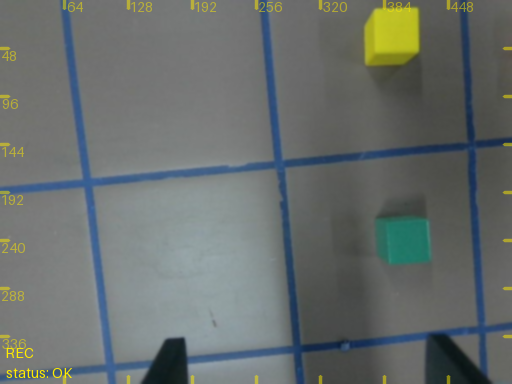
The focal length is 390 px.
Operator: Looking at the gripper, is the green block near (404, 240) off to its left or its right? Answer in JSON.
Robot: {"estimate": "right"}
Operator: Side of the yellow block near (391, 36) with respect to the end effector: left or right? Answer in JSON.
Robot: {"estimate": "right"}
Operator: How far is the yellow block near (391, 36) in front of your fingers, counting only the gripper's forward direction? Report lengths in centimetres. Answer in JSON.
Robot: {"estimate_cm": 29.4}
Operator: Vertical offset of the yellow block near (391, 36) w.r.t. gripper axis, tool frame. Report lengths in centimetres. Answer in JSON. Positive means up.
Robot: {"up_cm": 20.9}
